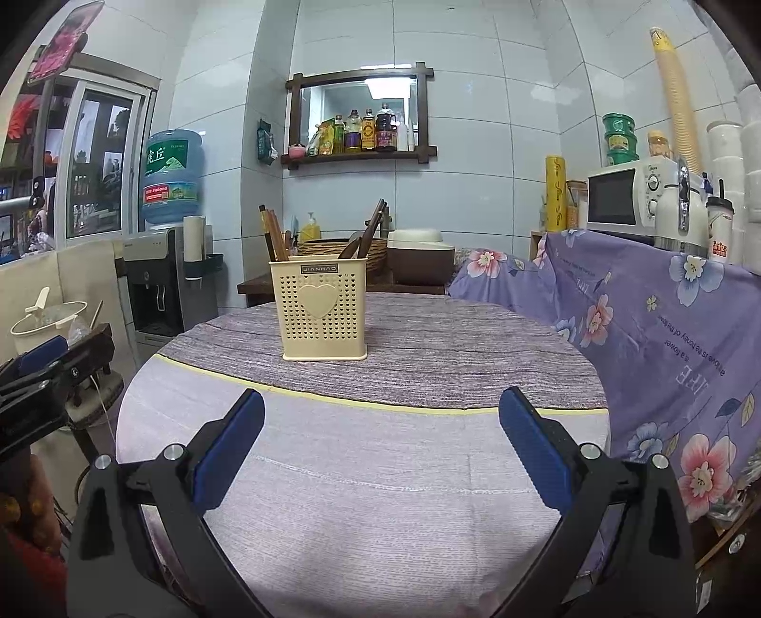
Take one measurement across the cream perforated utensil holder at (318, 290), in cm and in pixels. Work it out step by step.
Physical size ≈ 13.0 cm
Opposite edges: (277, 308), (364, 307)
Apparent size = √((364 − 277)² + (308 − 307)²) = 87 px
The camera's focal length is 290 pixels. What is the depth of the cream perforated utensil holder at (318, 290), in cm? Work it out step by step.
Distance = focal length × physical size ÷ apparent size = 290 × 13.0 ÷ 87 = 43.3 cm
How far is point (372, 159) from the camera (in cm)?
129.7
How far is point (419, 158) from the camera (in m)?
1.255
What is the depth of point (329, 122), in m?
1.204
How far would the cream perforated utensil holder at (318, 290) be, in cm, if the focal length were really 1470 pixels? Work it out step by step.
Distance = focal length × physical size ÷ apparent size = 1470 × 13.0 ÷ 87 = 219.7 cm
